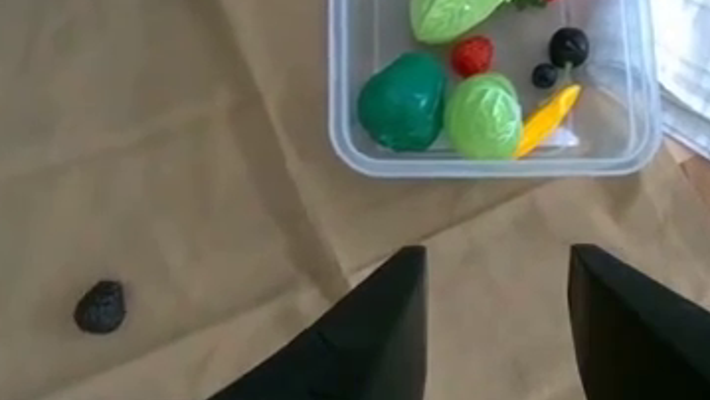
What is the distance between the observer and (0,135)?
37.5cm

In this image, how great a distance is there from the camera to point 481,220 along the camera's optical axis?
0.372 metres

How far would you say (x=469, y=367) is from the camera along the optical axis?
362mm

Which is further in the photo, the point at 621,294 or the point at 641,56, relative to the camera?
the point at 641,56

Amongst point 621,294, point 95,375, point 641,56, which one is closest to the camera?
point 621,294

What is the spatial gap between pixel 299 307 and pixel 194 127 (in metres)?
0.118

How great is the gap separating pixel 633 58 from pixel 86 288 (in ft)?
1.039

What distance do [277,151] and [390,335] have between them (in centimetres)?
31.0

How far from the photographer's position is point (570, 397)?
1.185 feet

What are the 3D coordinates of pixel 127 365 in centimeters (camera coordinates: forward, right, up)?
(35.8, -11.6, -8.5)

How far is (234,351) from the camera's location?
0.360m

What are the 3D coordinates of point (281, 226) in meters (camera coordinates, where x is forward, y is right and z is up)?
(0.370, -0.039, -0.014)

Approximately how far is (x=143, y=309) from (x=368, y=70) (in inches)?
7.17

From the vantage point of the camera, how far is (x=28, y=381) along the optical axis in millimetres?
356

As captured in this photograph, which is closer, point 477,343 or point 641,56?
point 641,56

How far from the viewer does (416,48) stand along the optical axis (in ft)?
1.270

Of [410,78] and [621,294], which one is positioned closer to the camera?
[621,294]

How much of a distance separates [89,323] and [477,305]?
0.675ft

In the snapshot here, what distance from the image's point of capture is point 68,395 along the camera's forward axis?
1.167 feet

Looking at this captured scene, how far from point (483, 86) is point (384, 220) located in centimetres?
9.7

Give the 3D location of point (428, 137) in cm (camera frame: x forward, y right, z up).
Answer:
(34.2, 4.0, 3.4)

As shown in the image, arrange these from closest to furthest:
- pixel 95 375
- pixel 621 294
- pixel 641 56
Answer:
pixel 621 294, pixel 641 56, pixel 95 375

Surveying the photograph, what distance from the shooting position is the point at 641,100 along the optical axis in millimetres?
315
